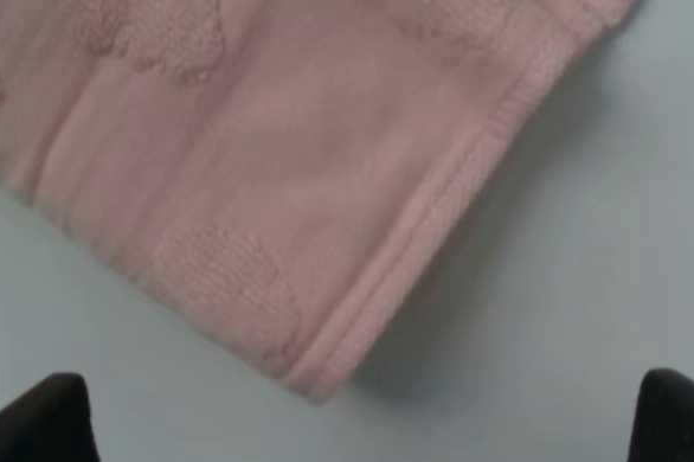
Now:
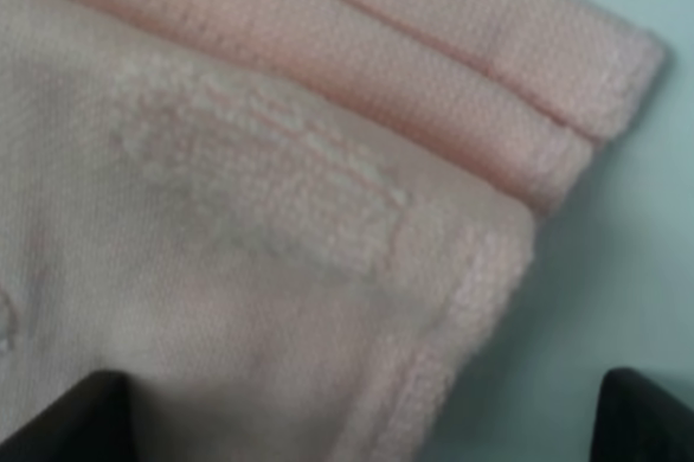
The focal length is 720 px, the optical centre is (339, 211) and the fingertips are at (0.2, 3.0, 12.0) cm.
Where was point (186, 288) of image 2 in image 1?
[352, 53]
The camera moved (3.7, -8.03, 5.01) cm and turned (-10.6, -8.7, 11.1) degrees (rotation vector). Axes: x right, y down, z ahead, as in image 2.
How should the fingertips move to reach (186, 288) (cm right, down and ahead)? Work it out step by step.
Match in image 1: (352, 53)
Lens distortion: small
Corrected for the turn = (352, 53) rotated by (10.6, 8.7, -11.1) degrees = (420, -107)
Disparity in y = -107 - 288 = -395 px
Pixels from centre = -107 - 211 = -318 px
Depth = (focal length × move down - pixels from centre × move ahead) / disparity = (720 × (-8.03) - (-318) × 5.01) / (-395) = (-5781.6 - (-1593.18)) / (-395) = -4188.42 / (-395) = 10.6 cm
Right of the camera = (x - centre x) × depth / focal length = (186 - 339) × 10.6 / 720 = -2.3 cm
Down from the camera = (y - centre y) × depth / focal length = (288 - 211) × 10.6 / 720 = 1.1 cm
From the fingertips = (right, down, depth) - fingertips = (-2.3, 1.1, 10.6) - (0.2, 3.0, 12.0) = (-2.5, -1.9, -1.4) cm
Would the fingertips close on that exact spot? no
